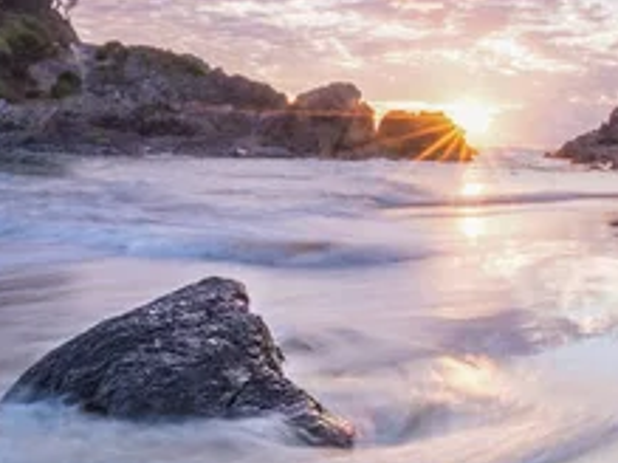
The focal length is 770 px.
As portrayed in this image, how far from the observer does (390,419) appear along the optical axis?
2597 millimetres

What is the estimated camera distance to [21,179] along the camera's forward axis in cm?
1592

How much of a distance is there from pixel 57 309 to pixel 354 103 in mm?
35639

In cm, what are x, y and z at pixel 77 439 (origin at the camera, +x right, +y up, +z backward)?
(-65, -59, -243)

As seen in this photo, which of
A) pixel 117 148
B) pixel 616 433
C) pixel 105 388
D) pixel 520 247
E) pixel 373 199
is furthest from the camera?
pixel 117 148

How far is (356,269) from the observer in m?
6.05

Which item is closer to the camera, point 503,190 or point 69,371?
point 69,371

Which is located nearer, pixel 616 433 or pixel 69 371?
pixel 616 433

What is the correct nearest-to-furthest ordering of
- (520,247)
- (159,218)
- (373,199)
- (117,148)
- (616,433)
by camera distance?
(616,433)
(520,247)
(159,218)
(373,199)
(117,148)

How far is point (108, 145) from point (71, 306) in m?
27.2

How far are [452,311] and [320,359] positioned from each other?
1.02 metres

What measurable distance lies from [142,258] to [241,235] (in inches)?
56.3

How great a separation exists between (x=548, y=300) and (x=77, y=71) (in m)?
40.1

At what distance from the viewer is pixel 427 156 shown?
131 ft

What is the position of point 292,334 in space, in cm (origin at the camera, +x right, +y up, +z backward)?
(-6, -49, -385)

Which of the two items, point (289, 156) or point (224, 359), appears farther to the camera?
point (289, 156)

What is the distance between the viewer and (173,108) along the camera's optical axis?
122 feet

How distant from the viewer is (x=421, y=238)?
7.92 m

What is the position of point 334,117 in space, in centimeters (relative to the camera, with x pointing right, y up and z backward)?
(142, 577, -3837)

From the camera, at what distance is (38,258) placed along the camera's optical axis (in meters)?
6.73

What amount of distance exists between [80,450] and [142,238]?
568 centimetres

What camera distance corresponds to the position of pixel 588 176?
818 inches

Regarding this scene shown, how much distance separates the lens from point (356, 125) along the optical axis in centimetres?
3881
